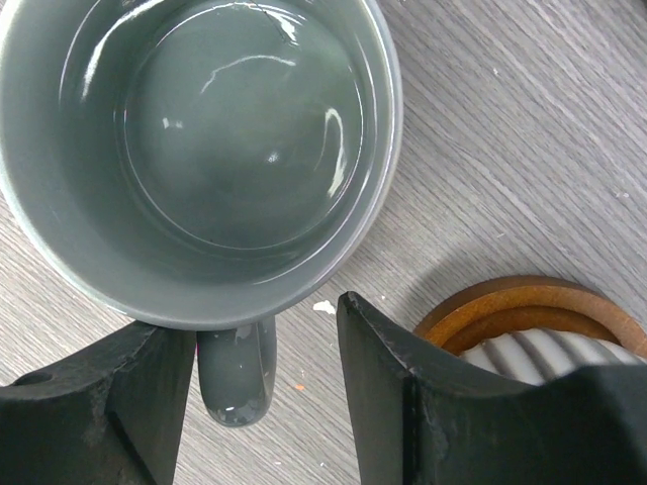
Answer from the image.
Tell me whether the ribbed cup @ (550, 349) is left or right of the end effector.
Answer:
right
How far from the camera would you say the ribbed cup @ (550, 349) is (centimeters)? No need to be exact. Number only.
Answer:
15
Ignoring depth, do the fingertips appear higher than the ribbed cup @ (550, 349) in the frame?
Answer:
yes
